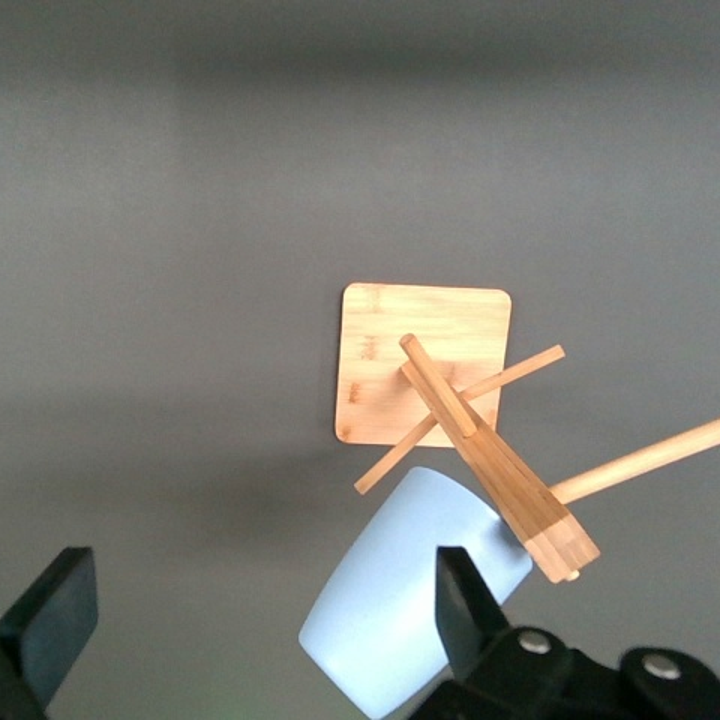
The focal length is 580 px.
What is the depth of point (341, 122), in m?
0.534
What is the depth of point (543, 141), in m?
0.536
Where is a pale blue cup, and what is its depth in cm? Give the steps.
Position in the image: (369, 633)
Edge pixels: (329, 677), (486, 504)
Apparent size = √((486 − 329)² + (677 − 504)²) = 234 px
Real size ≈ 10.7 cm
Depth = focal length × real size / apparent size = 580 × 10.7 / 234 = 26.5 cm
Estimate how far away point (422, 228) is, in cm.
55.4
